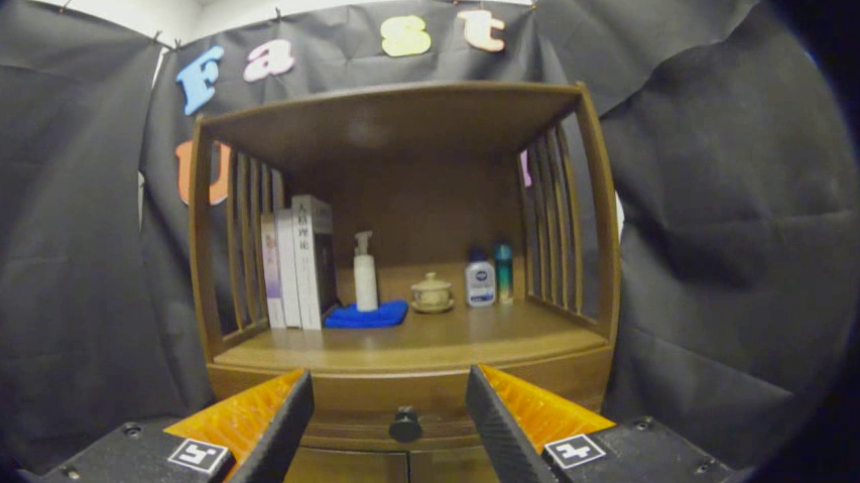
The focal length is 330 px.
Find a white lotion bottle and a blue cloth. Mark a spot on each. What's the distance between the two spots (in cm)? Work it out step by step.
White lotion bottle: pixel (365, 266), depth: about 68.0 cm
Blue cloth: pixel (347, 317), depth: about 57.3 cm
Gap in the image plane: about 10.1 cm
Depth gap = 68.0 - 57.3 = 10.7 cm
Total distance = sqrt(gap in the image plane^2 + depth gap^2) = sqrt(10.1^2 + 10.7^2) = 14.7 cm
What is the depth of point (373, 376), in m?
0.355
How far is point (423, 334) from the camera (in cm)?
50.6
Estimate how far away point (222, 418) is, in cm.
8.7
